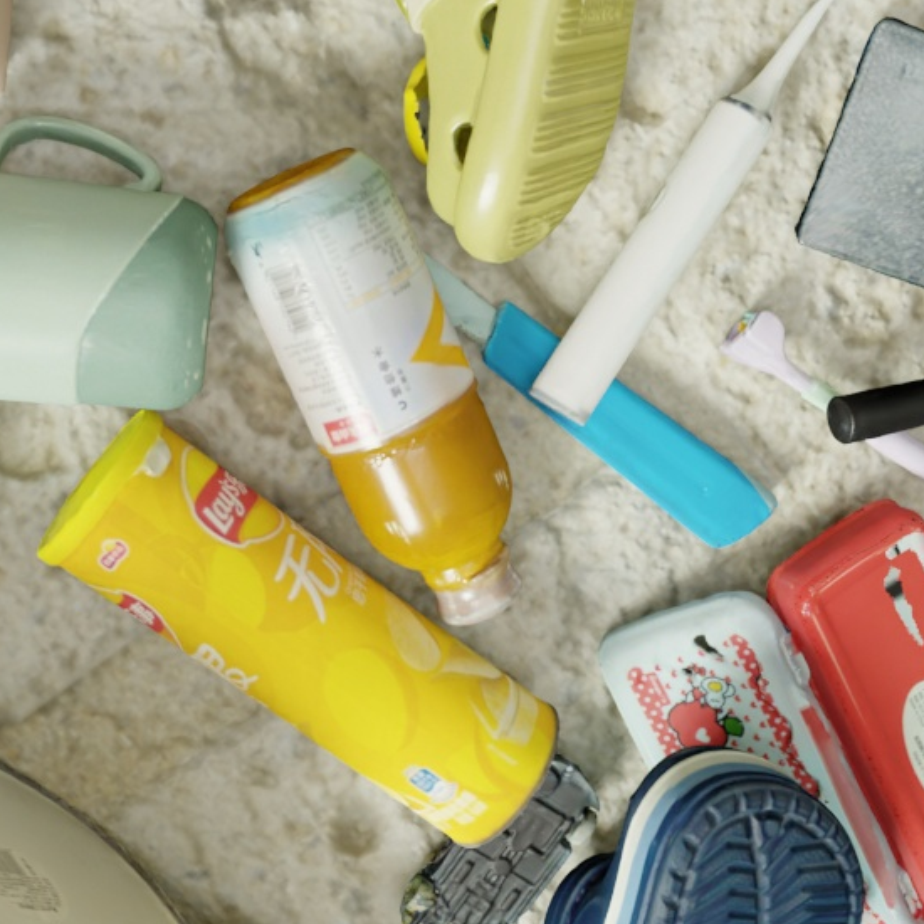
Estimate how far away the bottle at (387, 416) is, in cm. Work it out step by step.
Edge pixels: (284, 169), (486, 621)
Physical span across the line of sight ≈ 19.3 cm
Span in pixels = √((486 - 284)² + (621 - 169)²) = 495 px
Focal length ≈ 1540 px
Depth = focal length × physical span / span in pixels = 1540 × 19.3 / 495 = 60.0 cm
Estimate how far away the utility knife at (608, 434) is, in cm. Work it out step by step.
Edge pixels: (426, 259), (765, 522)
Physical span across the line of sight ≈ 17.6 cm
Span in pixels = √((765 - 426)² + (522 - 259)²) = 429 px
Depth = focal length × physical span / span in pixels = 1540 × 17.6 / 429 = 63.2 cm
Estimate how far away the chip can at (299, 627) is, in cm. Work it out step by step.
Edge pixels: (82, 476), (525, 805)
Physical span across the line of sight ≈ 22.1 cm
Span in pixels = √((525 - 82)² + (805 - 476)²) = 552 px
Depth = focal length × physical span / span in pixels = 1540 × 22.1 / 552 = 61.7 cm
